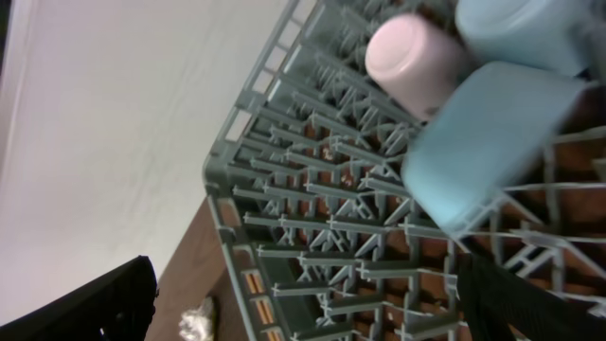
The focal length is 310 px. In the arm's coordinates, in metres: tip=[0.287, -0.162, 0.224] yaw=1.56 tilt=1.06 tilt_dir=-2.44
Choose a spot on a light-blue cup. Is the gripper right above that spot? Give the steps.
Light-blue cup: pixel (504, 113)
Going straight down, the gripper lands at: (521, 270)
Error right in the picture ≈ 0.034 m (measured in the arm's xy plane; from this camera angle, the point appears left of the landing spot)
Error up in the picture ≈ 0.084 m
Picture right, in the arm's axes = (cos(yaw), sin(yaw)) = (cos(1.56), sin(1.56)) = (0.011, 1.000)
Picture up, in the arm's axes = (-sin(yaw), cos(yaw)) = (-1.000, 0.011)
Move = error right × picture right + error up × picture up = 0.034 × (0.011, 1.000) + 0.084 × (-1.000, 0.011) = (-0.084, 0.035) m
New position = tip + move = (0.287, -0.162) + (-0.084, 0.035) = (0.203, -0.127) m
Length of the move = √((-0.084)² + 0.035²) = 0.091 m
Lined up (within 0.02 m)? 0.091 ≥ 0.02, so no
